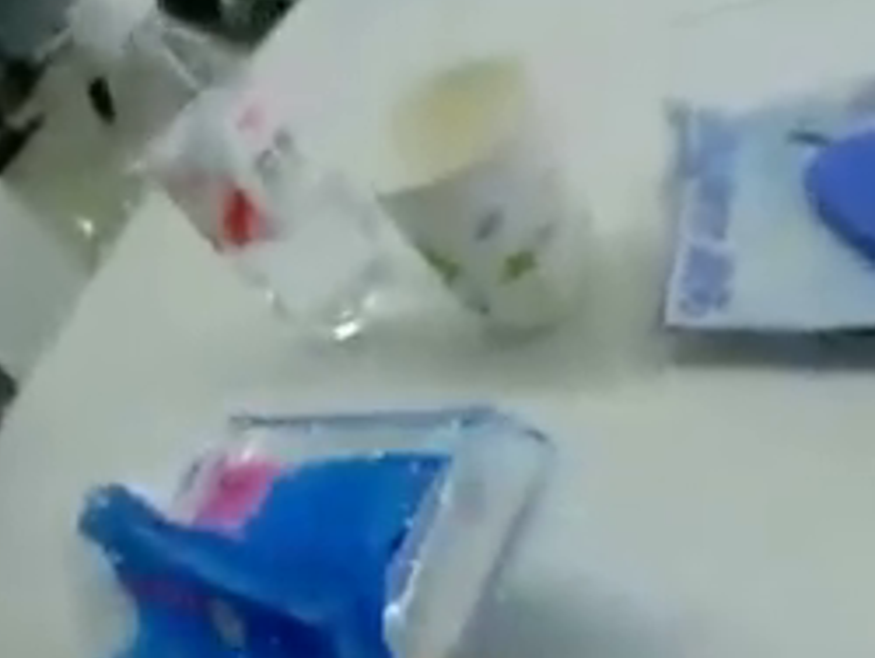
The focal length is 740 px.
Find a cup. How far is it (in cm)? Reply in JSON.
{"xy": [474, 190], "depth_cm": 21.1}
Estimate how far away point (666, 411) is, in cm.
21.0
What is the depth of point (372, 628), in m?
0.12
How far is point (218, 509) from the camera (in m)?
0.17
